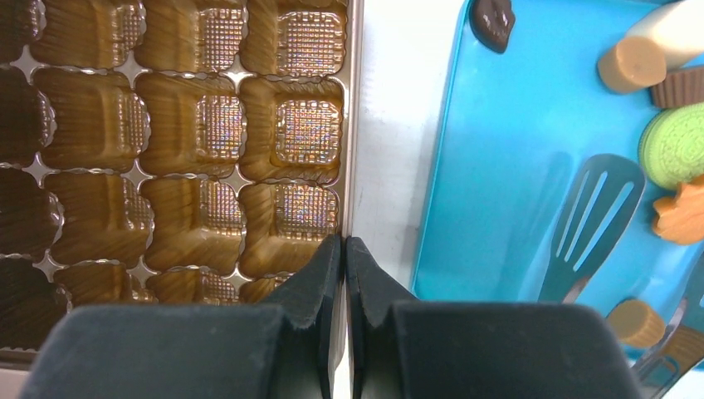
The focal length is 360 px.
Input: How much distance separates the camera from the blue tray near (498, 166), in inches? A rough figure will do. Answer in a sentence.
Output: Along the camera's viewing axis, the blue tray near (498, 166) is 8 inches out.
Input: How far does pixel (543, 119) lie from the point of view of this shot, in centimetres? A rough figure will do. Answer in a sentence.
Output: Relative to the camera, pixel (543, 119) sits at a depth of 19 centimetres.
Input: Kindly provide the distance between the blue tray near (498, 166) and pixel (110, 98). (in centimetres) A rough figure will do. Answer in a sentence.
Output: distance from the blue tray near (498, 166) to pixel (110, 98) is roughly 20 centimetres
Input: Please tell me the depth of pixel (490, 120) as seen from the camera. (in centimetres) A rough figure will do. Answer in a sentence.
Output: In camera coordinates, pixel (490, 120) has a depth of 19 centimetres.
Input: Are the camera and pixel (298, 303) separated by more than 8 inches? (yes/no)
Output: No
